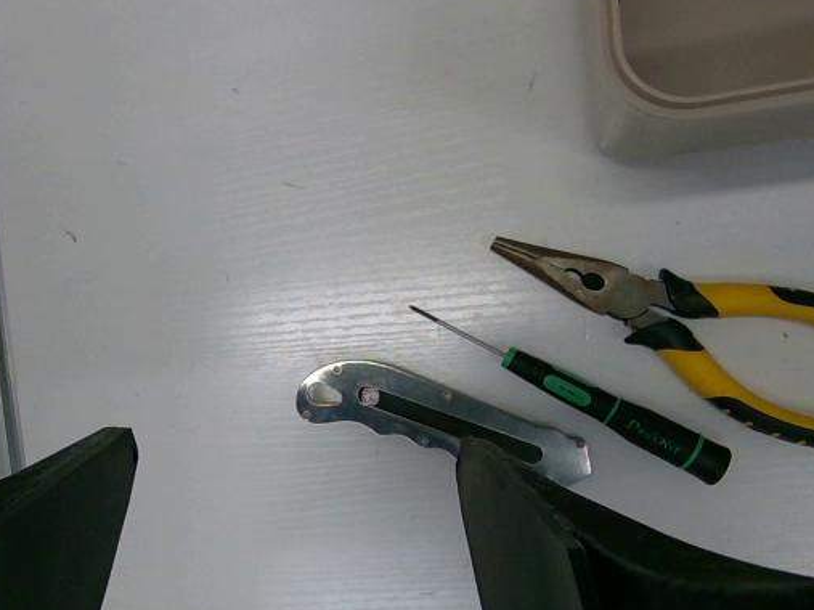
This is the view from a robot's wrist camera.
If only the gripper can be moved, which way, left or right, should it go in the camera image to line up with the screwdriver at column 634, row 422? Right
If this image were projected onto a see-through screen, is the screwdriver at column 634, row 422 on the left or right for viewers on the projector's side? Right
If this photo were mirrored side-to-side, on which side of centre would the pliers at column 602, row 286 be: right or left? Left
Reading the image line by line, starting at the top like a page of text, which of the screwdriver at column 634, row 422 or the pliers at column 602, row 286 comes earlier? The pliers
